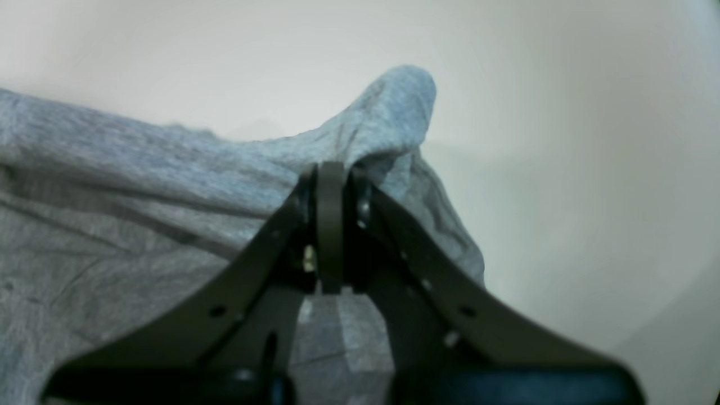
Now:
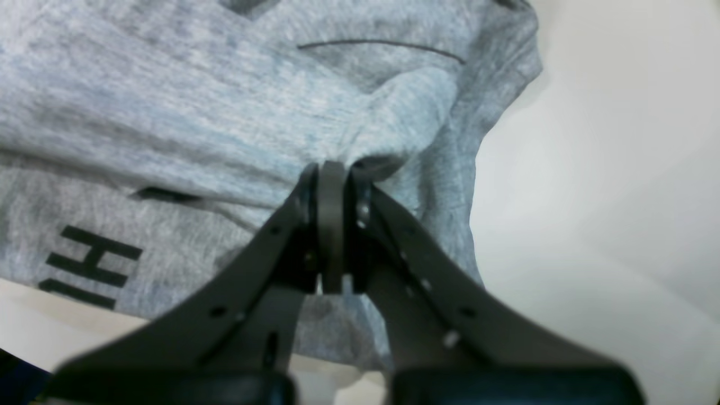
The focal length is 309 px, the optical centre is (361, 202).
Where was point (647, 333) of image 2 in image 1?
out of view
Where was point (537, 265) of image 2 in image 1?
out of view
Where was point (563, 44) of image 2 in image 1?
[503, 261]
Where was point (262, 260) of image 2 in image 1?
on the gripper
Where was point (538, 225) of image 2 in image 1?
out of view
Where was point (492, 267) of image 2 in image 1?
out of view
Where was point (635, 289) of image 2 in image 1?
out of view
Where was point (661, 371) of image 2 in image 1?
out of view
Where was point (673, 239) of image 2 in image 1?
out of view
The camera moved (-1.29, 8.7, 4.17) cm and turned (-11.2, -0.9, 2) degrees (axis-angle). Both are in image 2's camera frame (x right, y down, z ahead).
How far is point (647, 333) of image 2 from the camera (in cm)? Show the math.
Match in image 1: out of view, so can't triangulate
Depth: about 20.1 cm
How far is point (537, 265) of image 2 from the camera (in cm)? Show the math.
Match in image 1: out of view, so can't triangulate
Depth: about 18.3 cm
